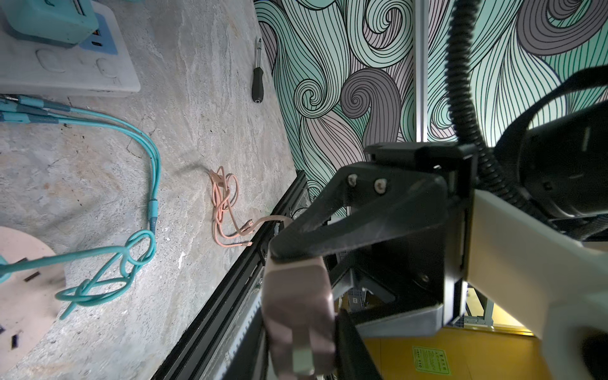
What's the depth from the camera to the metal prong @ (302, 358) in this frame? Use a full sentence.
From the viewpoint of this photo, the metal prong @ (302, 358) is 74 mm away.
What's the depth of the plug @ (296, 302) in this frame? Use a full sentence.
From the viewpoint of this photo, the plug @ (296, 302) is 75 mm away.
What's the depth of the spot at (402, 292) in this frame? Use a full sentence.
From the viewpoint of this photo, the spot at (402, 292) is 121 mm away.
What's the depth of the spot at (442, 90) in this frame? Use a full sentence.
From the viewpoint of this photo, the spot at (442, 90) is 596 mm away.
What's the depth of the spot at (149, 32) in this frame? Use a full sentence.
From the viewpoint of this photo, the spot at (149, 32) is 288 mm away.
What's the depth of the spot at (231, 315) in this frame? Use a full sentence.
From the viewpoint of this photo, the spot at (231, 315) is 384 mm away.
